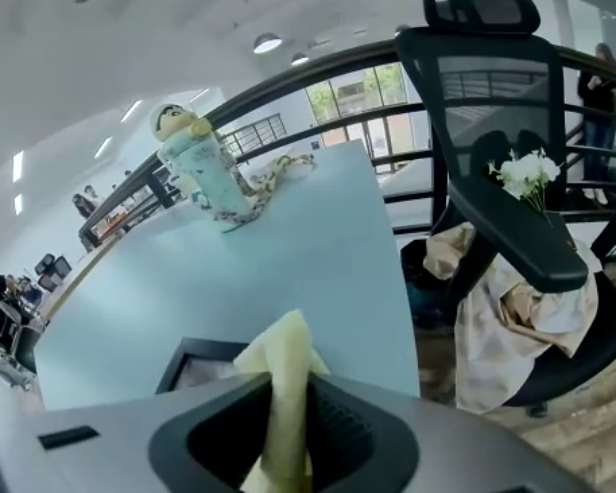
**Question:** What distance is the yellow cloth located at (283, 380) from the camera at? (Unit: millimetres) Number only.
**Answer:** 85

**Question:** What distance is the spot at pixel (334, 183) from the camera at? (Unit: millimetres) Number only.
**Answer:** 343

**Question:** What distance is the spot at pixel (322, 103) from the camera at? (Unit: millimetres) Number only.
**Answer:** 5112

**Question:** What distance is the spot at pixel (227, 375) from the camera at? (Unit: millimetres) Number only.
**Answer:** 119

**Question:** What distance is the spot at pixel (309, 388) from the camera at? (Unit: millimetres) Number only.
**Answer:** 84

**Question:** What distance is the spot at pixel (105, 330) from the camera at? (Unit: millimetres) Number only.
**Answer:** 219

